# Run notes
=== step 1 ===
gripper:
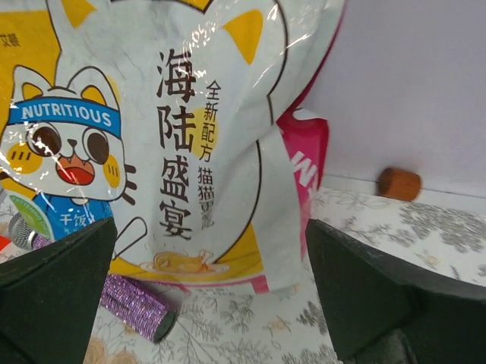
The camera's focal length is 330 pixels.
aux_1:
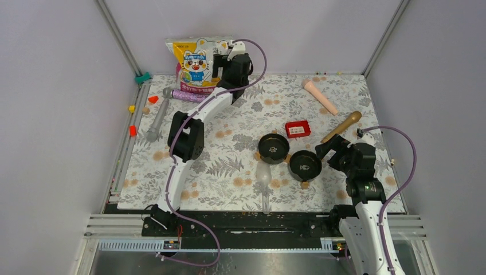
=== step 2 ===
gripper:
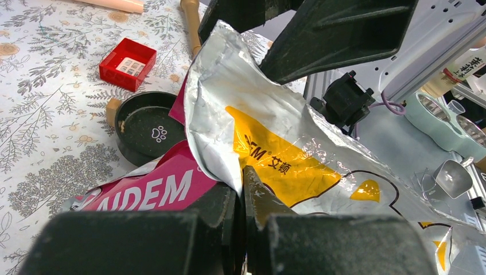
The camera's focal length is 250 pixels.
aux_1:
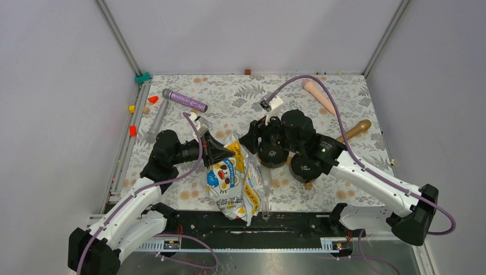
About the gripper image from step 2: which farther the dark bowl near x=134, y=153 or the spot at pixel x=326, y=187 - the dark bowl near x=134, y=153
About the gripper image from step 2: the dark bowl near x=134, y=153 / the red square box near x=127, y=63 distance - 0.233 m
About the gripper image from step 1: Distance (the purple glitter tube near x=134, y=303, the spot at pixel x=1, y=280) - 0.243 m
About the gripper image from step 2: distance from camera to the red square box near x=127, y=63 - 0.483 m
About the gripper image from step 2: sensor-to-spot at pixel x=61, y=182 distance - 0.325 m
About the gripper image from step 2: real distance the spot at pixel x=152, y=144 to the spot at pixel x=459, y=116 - 0.971 m
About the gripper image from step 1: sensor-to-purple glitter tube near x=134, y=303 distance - 0.293 m
